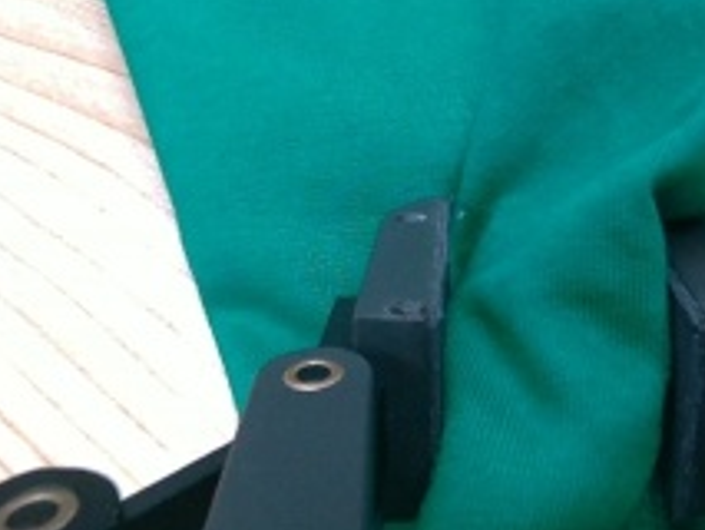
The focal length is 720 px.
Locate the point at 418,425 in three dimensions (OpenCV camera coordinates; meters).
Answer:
(0.007, 0.016, 0.075)

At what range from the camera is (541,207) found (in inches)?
3.21

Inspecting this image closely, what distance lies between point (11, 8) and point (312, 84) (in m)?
0.100

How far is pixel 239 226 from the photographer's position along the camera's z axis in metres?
0.109

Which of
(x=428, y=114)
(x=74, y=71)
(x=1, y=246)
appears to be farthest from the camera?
(x=74, y=71)

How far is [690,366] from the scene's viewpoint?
6.9cm

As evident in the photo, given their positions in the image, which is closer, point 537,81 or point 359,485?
point 359,485

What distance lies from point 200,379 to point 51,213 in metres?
0.051

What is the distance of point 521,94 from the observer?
0.084 m

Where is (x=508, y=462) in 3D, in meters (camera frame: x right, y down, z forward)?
(0.016, 0.020, 0.073)

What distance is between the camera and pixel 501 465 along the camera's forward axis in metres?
0.073

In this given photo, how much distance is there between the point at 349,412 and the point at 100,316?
0.079 metres

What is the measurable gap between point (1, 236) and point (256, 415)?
0.330 feet

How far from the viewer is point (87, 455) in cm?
12.1

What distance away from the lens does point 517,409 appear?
7.5cm

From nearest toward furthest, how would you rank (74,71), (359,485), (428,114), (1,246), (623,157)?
1. (359,485)
2. (623,157)
3. (428,114)
4. (1,246)
5. (74,71)

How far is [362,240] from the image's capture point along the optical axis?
100 mm

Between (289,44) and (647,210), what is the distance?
0.081 meters

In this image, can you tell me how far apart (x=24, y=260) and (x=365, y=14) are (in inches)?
3.03

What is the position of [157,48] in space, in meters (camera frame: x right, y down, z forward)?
(-0.038, -0.043, 0.148)

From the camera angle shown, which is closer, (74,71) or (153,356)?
(153,356)

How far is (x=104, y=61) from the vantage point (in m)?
0.167

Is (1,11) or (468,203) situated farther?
(1,11)
